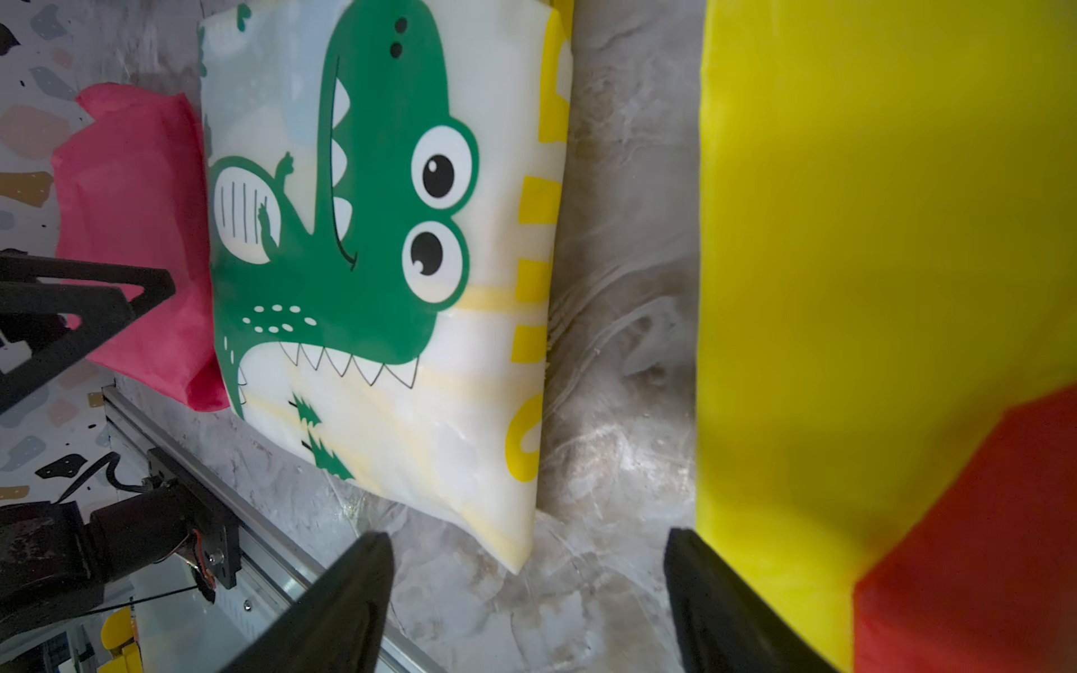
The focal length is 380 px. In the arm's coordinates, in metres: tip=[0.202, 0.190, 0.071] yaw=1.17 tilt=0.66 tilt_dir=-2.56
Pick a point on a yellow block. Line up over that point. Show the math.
Yellow block: at (888, 312)
Spot straight below the gripper: (617, 461)
Offset right in the picture ≈ 0.070 m
Offset up in the picture ≈ 0.057 m
Picture right, in the arm's axes = (cos(yaw), sin(yaw)) = (cos(1.17), sin(1.17)) = (0.390, 0.921)
Picture up, in the arm's axes = (-sin(yaw), cos(yaw)) = (-0.921, 0.390)
Move = offset right × picture right + offset up × picture up = 0.070 × (0.390, 0.921) + 0.057 × (-0.921, 0.390) = (-0.025, 0.087) m
Goal = tip + move = (0.202, 0.190) + (-0.025, 0.087) = (0.177, 0.277) m
Distance to move = √((-0.025)² + 0.087²) = 0.091 m
Already lined up (within 0.02 m)? 0.091 ≥ 0.02, so no
